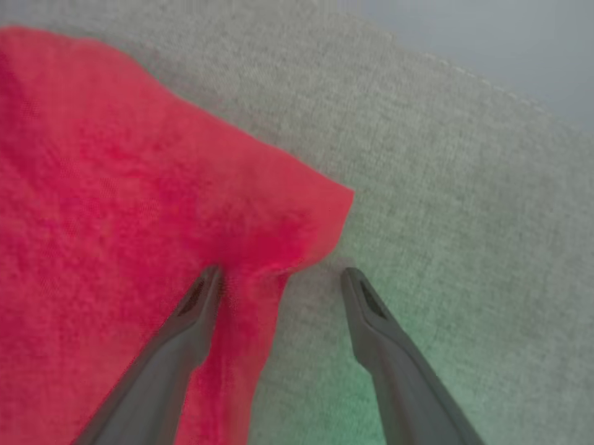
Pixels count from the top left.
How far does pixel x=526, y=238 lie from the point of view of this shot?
Its depth is about 121 mm.
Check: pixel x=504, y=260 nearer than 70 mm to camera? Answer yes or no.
no
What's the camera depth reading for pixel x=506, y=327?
115 mm from the camera.
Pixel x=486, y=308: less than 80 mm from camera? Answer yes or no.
no
